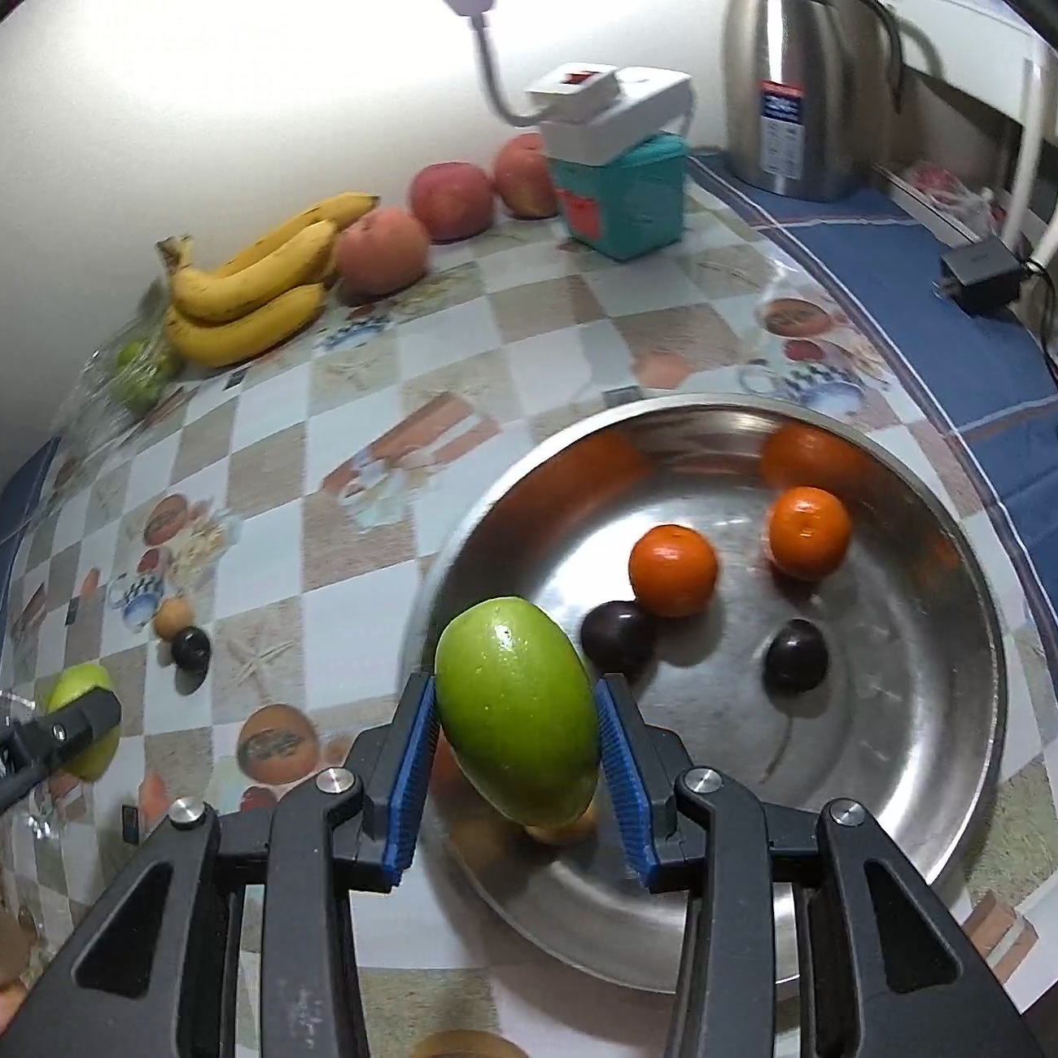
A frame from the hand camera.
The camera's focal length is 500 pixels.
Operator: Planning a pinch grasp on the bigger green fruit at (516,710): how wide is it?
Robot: I'd put it at 3.4cm.
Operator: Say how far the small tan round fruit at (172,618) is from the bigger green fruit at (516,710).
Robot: That's roughly 23.7cm.
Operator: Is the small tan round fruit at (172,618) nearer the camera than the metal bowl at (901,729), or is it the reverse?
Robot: The metal bowl is in front.
